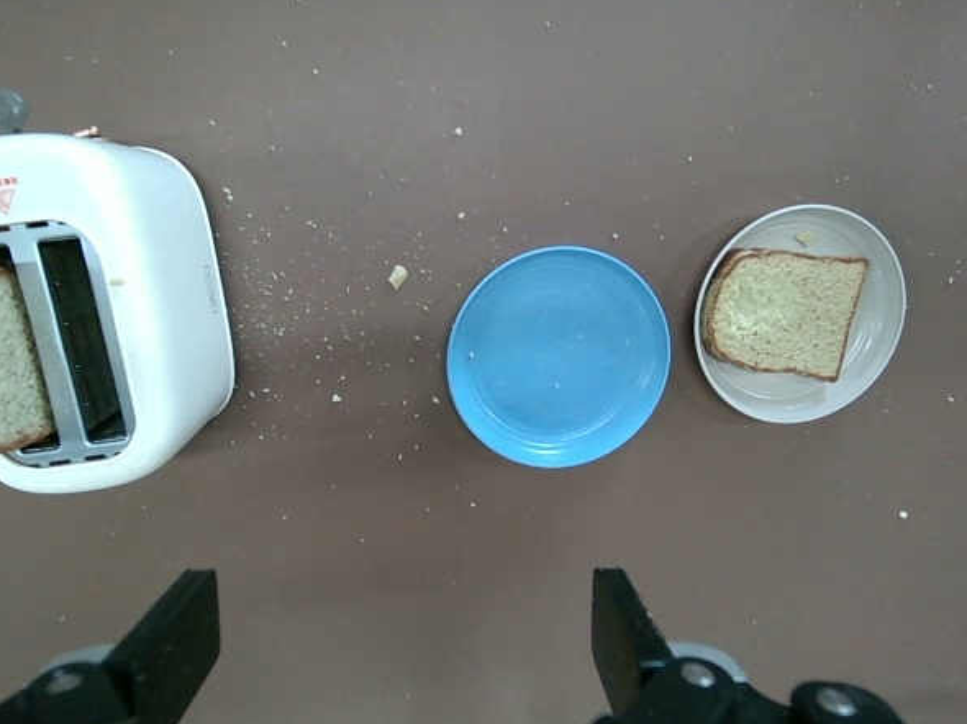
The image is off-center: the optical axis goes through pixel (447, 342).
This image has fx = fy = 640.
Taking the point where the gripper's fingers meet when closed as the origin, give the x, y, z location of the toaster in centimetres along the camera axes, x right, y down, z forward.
(-19.4, -13.3, 20.5)
